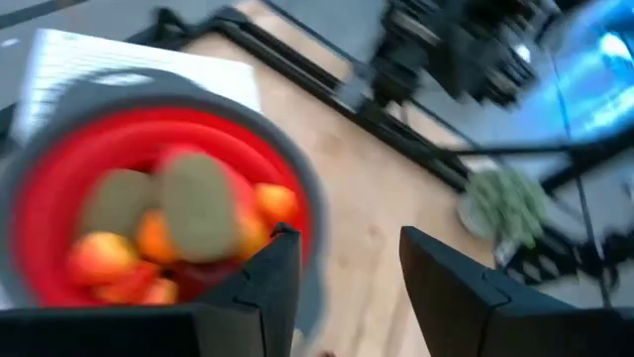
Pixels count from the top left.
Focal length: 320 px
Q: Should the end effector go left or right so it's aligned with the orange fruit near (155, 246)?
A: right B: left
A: B
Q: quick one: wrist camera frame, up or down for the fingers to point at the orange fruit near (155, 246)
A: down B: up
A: A
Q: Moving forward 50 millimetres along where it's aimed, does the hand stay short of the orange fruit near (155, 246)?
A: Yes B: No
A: A
